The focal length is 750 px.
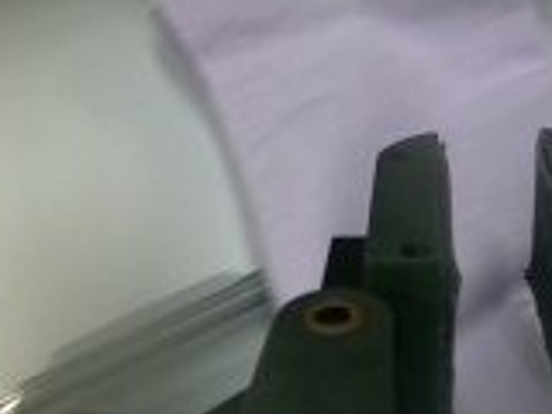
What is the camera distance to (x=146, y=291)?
0.565 feet

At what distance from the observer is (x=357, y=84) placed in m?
0.178

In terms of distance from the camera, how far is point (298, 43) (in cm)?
19.3

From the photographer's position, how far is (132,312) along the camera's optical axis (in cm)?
17.0

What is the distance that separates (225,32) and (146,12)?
0.038 meters

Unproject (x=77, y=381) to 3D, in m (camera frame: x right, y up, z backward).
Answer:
(-0.038, -0.034, -0.163)

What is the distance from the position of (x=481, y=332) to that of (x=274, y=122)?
7.8 cm

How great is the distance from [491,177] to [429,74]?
35 millimetres

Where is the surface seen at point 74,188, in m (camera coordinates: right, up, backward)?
(-0.048, 0.005, -0.196)

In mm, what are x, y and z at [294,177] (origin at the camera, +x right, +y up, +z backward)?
(5, 7, -170)

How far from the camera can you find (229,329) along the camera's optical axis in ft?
0.518

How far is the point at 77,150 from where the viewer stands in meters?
0.204

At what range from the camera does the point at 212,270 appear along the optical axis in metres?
0.170

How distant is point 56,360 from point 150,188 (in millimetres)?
44

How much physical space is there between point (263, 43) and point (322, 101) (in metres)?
0.029

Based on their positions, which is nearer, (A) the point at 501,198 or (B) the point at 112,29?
(A) the point at 501,198

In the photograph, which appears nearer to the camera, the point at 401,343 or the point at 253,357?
the point at 401,343

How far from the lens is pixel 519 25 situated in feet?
0.573

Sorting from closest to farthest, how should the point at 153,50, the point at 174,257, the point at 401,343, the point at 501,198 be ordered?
the point at 401,343 < the point at 501,198 < the point at 174,257 < the point at 153,50

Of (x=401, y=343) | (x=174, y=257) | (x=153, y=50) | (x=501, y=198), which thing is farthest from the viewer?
(x=153, y=50)

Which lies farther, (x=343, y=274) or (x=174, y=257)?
(x=174, y=257)

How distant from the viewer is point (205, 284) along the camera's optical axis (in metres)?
0.168
